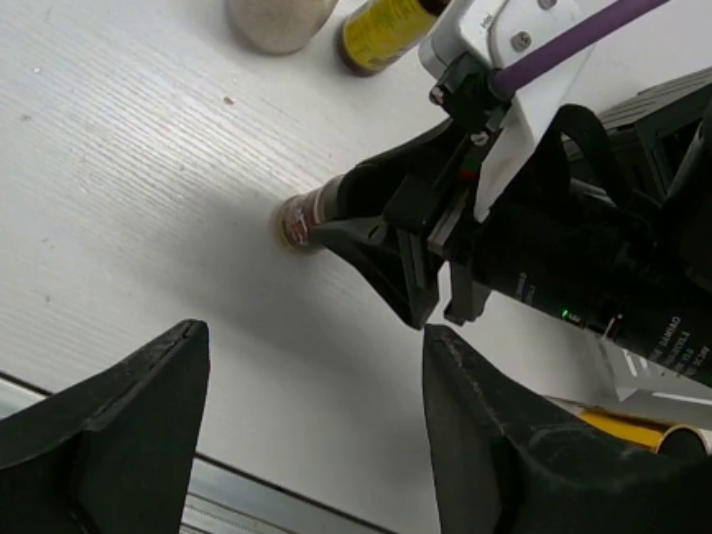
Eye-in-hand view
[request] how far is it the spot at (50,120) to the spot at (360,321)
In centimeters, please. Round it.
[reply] Best guess: 23 centimeters.
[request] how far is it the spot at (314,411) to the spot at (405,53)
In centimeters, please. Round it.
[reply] Best guess: 25 centimeters.
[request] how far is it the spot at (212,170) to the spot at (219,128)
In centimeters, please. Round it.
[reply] Best guess: 3 centimeters.
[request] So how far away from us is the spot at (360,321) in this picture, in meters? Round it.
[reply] I'd say 0.45 meters.
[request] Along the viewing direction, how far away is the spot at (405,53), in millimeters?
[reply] It's 425 millimeters away.
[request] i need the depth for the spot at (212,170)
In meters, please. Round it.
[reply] Around 0.41 meters.
